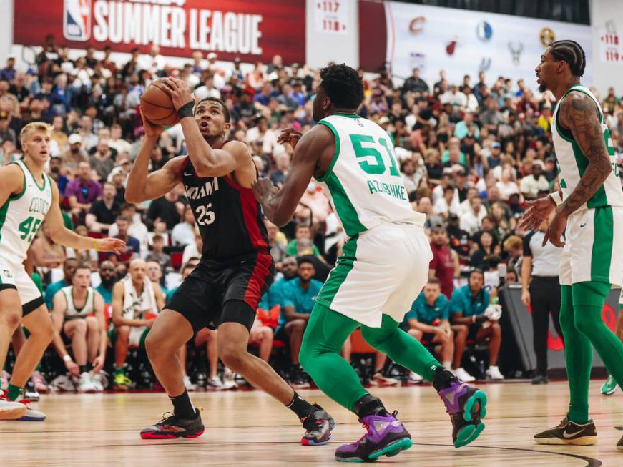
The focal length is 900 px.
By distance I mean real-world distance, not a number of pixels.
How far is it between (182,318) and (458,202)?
12.5 meters

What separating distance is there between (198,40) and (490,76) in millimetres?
9861

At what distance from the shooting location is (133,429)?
5860mm

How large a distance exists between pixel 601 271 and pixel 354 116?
1.50 meters

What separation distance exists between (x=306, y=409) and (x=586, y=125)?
214 centimetres

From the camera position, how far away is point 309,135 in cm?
423

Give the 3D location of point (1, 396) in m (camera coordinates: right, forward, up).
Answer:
(-2.26, 6.59, -1.19)

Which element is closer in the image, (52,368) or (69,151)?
(52,368)

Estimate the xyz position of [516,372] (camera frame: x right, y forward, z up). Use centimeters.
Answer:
(282, 1240, -192)

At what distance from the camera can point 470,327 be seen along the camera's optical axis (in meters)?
12.4

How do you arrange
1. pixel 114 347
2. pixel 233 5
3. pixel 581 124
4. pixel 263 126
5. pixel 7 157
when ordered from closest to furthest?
1. pixel 581 124
2. pixel 114 347
3. pixel 7 157
4. pixel 263 126
5. pixel 233 5

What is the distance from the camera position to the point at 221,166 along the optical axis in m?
4.78

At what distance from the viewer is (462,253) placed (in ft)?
49.5

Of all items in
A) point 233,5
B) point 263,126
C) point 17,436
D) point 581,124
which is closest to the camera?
point 581,124

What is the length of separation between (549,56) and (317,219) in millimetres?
9493

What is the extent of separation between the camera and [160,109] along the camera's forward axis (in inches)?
195

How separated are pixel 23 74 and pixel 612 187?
15.1 meters

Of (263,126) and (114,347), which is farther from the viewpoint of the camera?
(263,126)

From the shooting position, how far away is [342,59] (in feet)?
85.1

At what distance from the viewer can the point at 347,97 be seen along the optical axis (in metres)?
4.42

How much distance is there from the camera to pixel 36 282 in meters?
9.66

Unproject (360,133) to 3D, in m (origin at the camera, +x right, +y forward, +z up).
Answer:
(0.24, 4.32, 0.48)

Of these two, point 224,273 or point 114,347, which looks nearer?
point 224,273
